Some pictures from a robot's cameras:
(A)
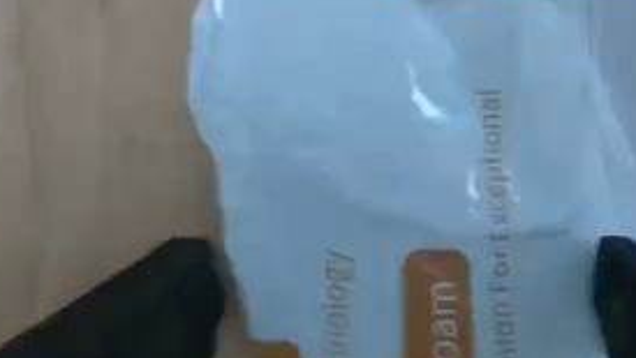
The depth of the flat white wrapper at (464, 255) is 97 mm.
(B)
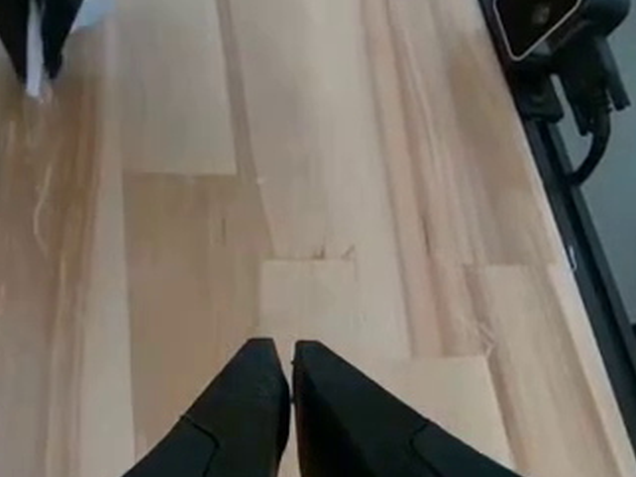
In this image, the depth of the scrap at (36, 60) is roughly 233 mm.
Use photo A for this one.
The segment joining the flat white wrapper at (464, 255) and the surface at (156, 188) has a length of 41 mm.
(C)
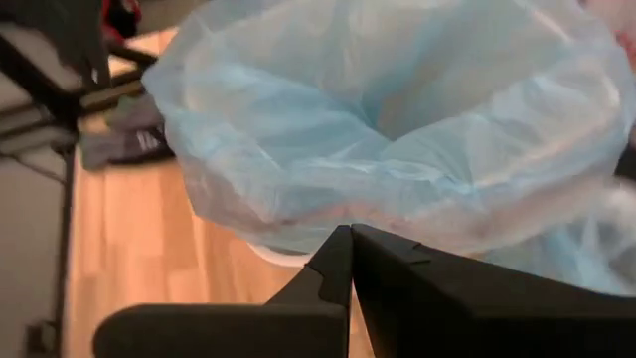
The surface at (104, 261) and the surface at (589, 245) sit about 588 mm from each other.
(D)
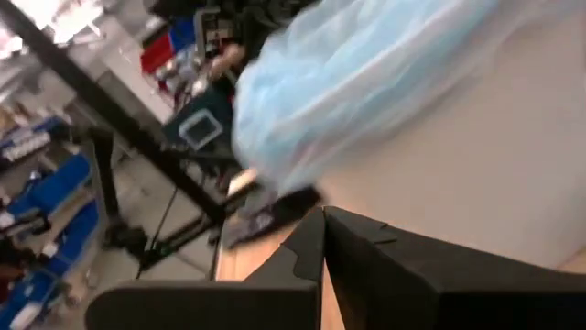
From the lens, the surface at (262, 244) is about 593 mm away.
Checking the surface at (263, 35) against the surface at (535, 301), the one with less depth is the surface at (535, 301).
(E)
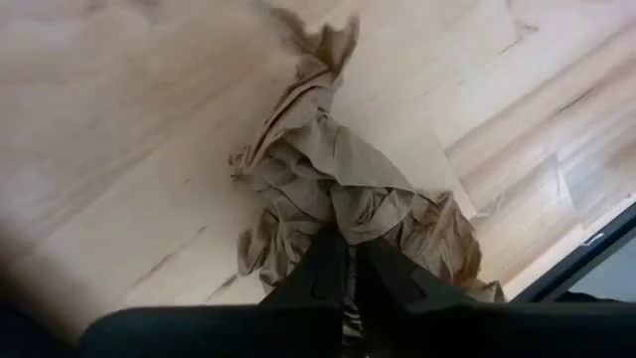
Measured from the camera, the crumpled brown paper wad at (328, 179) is 92 mm away.
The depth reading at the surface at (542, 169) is 118 mm.
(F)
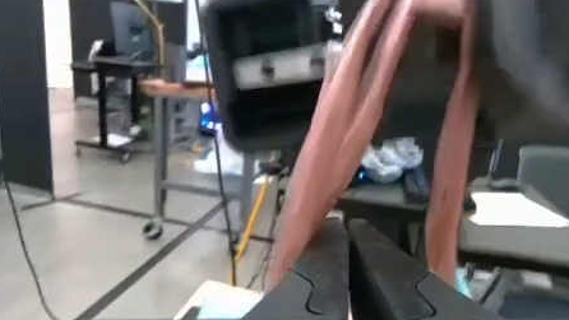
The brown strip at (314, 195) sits 90 mm from the camera.
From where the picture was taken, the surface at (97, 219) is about 2944 mm away.
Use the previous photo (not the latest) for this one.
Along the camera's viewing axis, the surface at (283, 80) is 87 mm out.
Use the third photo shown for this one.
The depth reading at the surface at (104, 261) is 459 mm.
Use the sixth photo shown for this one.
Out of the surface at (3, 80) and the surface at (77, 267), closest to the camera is the surface at (77, 267).
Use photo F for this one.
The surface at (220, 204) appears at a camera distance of 3266 mm.
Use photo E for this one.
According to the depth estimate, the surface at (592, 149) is 120 mm from the camera.
